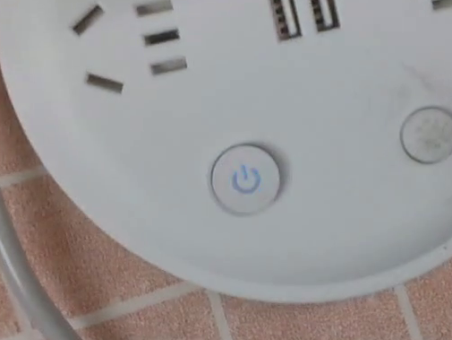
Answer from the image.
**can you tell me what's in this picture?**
a close-up of a round white device with slots and buttons, resting on a pinkish surface with pale grid lines, with a pale cable at the left.

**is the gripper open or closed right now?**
the gripper isn't visible in this photo, so i can't tell.

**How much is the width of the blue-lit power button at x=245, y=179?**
1.5 centimetres.

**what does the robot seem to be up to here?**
probably pressing a button

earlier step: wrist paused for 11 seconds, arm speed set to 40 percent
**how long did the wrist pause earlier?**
11 seconds

